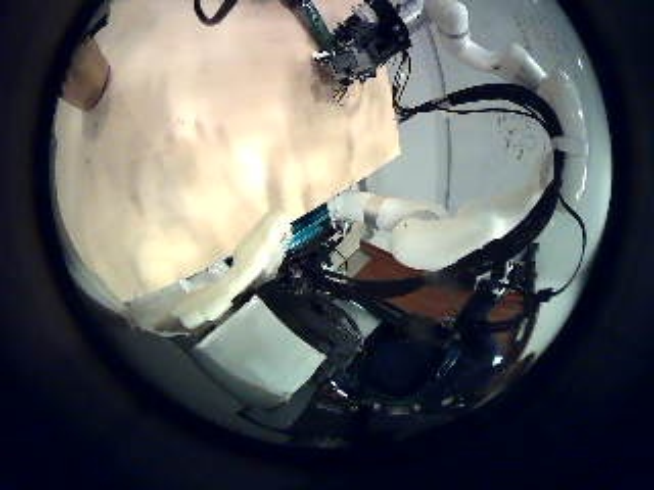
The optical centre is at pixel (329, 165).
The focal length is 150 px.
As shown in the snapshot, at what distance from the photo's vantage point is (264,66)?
0.275 meters

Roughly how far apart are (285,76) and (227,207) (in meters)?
0.299

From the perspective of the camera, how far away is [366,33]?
0.936ft

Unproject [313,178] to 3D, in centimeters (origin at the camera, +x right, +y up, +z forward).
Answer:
(-3.9, -3.3, 38.4)

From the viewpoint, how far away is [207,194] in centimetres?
23.2

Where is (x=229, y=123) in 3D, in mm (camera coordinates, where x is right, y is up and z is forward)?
(-184, 78, 250)

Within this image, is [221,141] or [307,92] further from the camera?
[307,92]

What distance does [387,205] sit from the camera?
35.4 centimetres

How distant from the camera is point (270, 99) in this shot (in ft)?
0.970

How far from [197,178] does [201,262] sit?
17.5 centimetres

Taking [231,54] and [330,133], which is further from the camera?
[330,133]

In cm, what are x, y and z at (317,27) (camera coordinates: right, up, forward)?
(-2.9, 35.2, 30.9)

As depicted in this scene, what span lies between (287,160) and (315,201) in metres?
0.133

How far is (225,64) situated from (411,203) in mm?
489

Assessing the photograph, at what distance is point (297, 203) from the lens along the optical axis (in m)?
0.359

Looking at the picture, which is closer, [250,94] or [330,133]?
[250,94]

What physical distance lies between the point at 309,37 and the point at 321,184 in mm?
397

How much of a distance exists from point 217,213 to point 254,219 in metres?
0.077

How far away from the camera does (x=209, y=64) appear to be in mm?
205

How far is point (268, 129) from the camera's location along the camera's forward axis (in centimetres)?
30.0

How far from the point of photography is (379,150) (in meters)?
0.565
